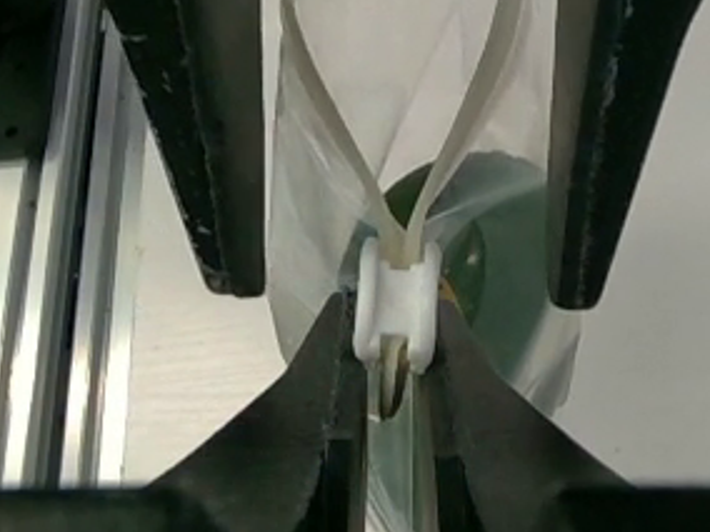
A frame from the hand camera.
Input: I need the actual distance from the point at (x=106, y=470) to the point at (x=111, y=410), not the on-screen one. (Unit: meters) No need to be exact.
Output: 0.03 meters
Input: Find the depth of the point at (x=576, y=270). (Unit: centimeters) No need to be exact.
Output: 11 centimeters
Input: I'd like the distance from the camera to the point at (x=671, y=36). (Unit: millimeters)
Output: 91 millimeters
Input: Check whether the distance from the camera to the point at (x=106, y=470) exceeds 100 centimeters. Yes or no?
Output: no
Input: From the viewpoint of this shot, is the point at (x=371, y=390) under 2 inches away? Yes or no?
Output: no
